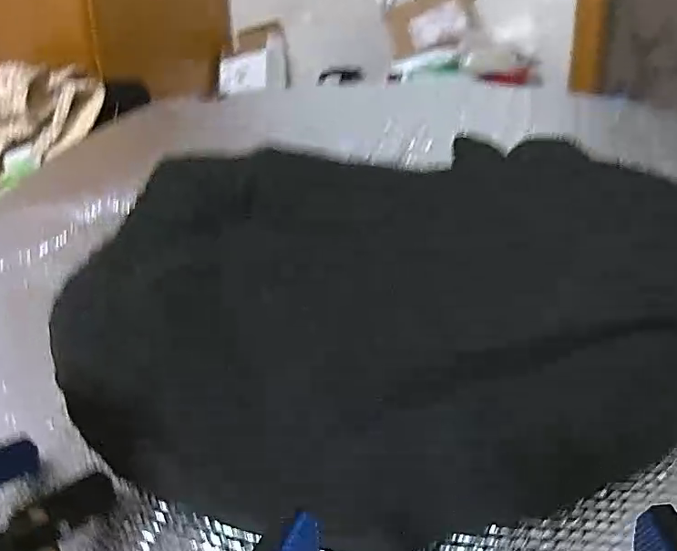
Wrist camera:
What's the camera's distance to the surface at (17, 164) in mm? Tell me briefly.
Estimated at 680 millimetres.

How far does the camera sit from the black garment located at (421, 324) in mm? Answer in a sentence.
It's 240 millimetres away.

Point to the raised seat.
I'd need a view that shows the raised seat, and this one doesn't.

